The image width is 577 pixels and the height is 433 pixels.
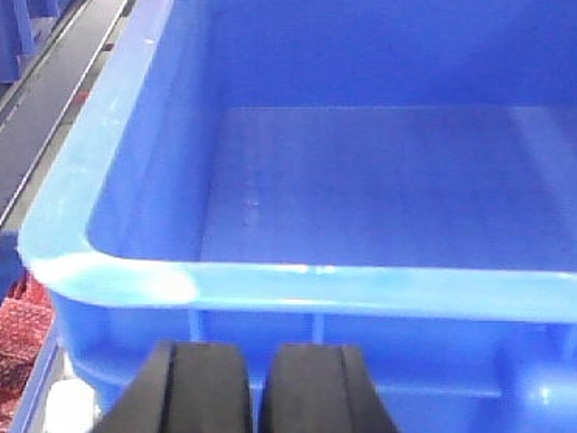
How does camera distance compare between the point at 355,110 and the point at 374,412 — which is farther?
the point at 355,110

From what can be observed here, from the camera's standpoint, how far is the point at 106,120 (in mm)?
214

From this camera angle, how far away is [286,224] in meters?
0.477

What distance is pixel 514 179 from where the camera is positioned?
0.524 m

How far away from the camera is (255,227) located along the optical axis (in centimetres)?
47.4

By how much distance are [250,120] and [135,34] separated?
270 millimetres

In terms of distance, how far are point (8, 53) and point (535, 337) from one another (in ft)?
1.800

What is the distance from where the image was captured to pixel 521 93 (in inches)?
21.42

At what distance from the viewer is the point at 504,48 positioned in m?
0.523

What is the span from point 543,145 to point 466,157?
0.206 feet

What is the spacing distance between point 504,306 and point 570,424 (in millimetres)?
34

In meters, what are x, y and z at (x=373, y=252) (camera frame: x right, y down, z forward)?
(0.046, 0.020, 0.422)

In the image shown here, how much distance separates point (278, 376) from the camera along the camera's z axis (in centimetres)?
10.7

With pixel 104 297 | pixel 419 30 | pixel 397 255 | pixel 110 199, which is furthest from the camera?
pixel 419 30

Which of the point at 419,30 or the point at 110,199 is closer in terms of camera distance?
the point at 110,199

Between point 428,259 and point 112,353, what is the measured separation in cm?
28.5

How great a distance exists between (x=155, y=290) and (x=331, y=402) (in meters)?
0.054

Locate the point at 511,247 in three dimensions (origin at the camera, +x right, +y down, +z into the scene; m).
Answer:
(0.121, 0.017, 0.429)

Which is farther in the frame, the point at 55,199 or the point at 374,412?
the point at 55,199

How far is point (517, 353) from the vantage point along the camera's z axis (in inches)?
6.31

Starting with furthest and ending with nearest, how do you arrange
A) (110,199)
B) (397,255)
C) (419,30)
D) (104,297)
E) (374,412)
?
(419,30), (397,255), (110,199), (104,297), (374,412)

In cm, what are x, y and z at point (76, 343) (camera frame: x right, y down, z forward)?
(-4.6, 2.8, 16.3)

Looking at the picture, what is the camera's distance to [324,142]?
1.759 ft
